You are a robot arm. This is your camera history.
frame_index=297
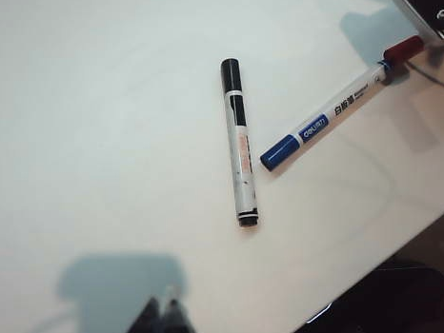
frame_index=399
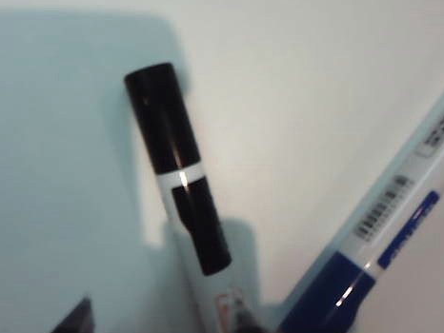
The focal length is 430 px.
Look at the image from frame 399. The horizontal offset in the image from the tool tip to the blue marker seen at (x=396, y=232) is 7cm to the right.
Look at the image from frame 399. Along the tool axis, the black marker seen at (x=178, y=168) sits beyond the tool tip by 4cm.
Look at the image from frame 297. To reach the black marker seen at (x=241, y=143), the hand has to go right.
